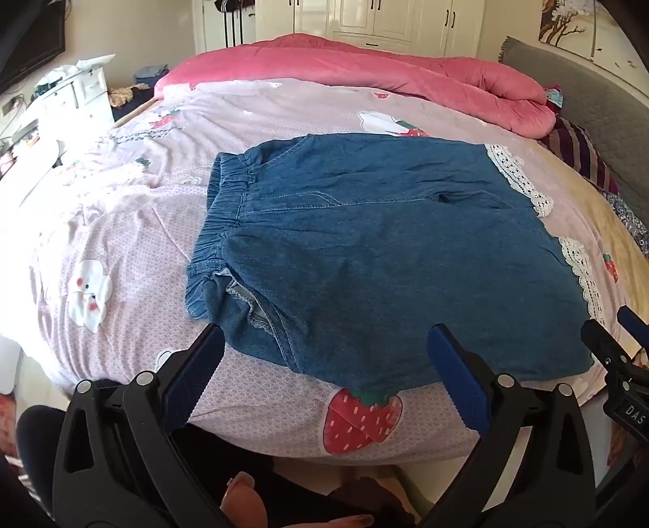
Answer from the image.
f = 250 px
- Determine whether the surface at (273, 308) is located at a distance greater than 20 inches from the camera.
1: No 2: Yes
- 1
- The surface at (300, 111) is how far from the surface at (307, 301)?
1: 9.4 inches 2: 5.2 inches 3: 17.2 inches
- 3
- How far back from the lens is the surface at (379, 407)?
1: 6.0 inches 2: 13.2 inches
- 1
- camera to the surface at (338, 328) distance pls
1: 14.1 inches 2: 4.3 inches 3: 6.4 inches 4: 9.5 inches
- 3
- How far back is the surface at (300, 111) relative to the surface at (307, 301), as seen by the camera?
1: 5.5 inches 2: 11.1 inches
- 2
- Find the distance between the surface at (174, 247) and the surface at (379, 407).
1: 30.2 inches 2: 54.4 inches 3: 16.8 inches 4: 9.3 inches
- 4
- depth of the surface at (442, 187)
1: 5.4 inches 2: 10.9 inches 3: 22.1 inches
- 2
